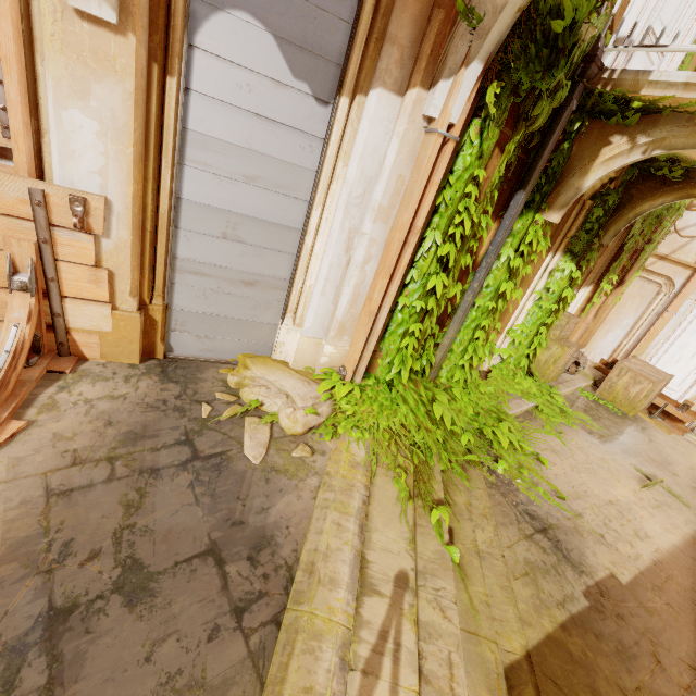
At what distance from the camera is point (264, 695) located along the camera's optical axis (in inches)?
69.6

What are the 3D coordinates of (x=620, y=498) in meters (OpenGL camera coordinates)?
(4.02, -2.22, -5.14)

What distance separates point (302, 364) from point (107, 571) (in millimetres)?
2549

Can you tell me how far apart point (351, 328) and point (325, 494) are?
5.94ft

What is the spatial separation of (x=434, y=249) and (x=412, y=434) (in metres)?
1.99

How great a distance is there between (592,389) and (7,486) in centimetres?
1056

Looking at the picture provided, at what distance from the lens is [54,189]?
267cm

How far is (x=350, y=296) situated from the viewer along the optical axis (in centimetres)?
376

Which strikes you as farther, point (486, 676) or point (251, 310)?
point (251, 310)

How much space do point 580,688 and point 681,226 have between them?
519 inches

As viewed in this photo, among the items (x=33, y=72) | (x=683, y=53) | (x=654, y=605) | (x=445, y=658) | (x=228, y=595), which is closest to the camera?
(x=228, y=595)

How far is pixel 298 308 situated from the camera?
3.97 metres

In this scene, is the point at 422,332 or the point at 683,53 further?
the point at 683,53

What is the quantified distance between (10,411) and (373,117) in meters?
3.75

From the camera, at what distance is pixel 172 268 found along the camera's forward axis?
342cm

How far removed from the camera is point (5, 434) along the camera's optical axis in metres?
2.50

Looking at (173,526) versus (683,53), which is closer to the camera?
(173,526)

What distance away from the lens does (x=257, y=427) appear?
10.9ft

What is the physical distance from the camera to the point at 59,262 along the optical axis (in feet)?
9.62

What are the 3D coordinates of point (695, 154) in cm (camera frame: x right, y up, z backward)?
(454, 252, -454)

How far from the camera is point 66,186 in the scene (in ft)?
8.91

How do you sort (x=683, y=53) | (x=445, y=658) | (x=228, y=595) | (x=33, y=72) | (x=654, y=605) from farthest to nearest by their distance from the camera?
(x=683, y=53)
(x=654, y=605)
(x=33, y=72)
(x=445, y=658)
(x=228, y=595)

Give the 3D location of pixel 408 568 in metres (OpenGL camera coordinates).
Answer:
(0.45, -1.63, -2.57)
